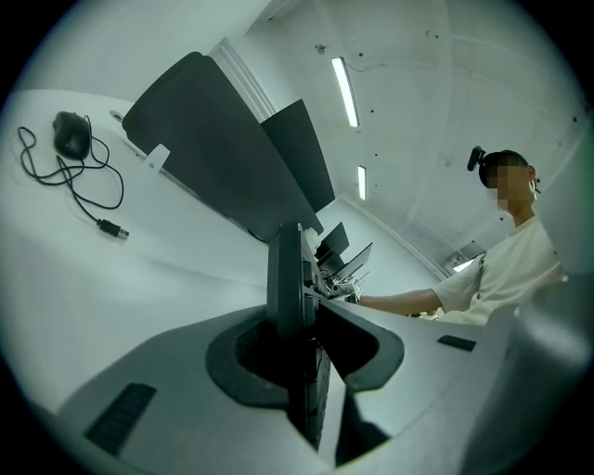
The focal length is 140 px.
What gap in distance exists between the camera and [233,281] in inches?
9.18

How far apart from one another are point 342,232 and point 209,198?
1.141m

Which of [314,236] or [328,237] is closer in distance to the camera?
[314,236]

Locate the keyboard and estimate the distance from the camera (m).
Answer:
[288, 277], 0.080 m

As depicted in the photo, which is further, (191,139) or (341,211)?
(341,211)

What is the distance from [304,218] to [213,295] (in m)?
0.492

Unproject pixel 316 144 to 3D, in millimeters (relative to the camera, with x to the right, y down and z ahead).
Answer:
(71, -388, 544)

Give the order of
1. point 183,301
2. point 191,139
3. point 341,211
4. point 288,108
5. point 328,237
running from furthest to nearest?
point 341,211, point 328,237, point 288,108, point 191,139, point 183,301

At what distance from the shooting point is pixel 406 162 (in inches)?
95.97

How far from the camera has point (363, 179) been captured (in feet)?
10.833

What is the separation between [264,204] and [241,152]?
0.605 ft

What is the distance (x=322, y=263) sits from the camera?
1114 millimetres

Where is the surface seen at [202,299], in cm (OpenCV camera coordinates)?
(-12.4, 8.4, 14.9)

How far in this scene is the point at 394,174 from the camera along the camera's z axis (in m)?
2.952

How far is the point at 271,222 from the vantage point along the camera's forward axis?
0.529 meters

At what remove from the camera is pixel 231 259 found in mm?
284

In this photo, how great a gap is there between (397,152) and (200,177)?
11.803ft

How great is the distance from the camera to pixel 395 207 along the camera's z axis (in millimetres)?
3757
